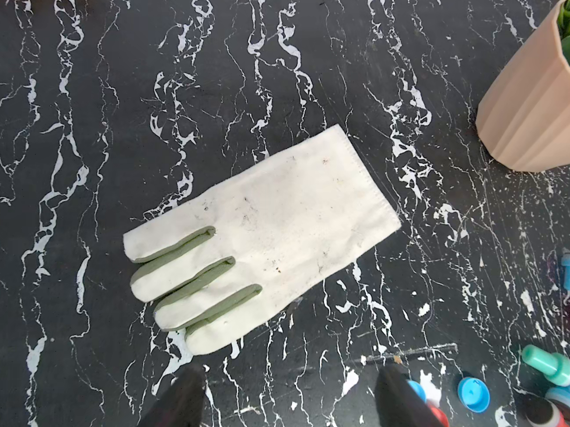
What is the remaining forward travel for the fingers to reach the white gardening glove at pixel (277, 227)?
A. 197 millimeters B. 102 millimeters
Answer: A
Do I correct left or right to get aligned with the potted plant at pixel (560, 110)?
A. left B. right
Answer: B
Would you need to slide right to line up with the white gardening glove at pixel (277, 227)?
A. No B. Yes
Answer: A
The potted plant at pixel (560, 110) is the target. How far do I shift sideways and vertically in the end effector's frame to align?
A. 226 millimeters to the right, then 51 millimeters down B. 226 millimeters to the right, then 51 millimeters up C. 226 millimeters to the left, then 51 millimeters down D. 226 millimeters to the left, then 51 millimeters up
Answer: B
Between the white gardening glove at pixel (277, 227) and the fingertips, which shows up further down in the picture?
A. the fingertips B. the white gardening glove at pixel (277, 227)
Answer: A
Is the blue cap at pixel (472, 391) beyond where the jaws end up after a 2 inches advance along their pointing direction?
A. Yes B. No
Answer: A
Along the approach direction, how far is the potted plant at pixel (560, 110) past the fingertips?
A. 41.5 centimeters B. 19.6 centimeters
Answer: B
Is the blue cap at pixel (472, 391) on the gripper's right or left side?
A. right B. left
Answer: A
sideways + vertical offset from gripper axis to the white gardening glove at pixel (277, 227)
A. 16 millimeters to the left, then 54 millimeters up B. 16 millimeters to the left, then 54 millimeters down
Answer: B
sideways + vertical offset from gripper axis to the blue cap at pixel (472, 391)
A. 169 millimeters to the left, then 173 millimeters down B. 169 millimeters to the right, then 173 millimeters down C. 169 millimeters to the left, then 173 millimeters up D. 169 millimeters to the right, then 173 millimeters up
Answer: B
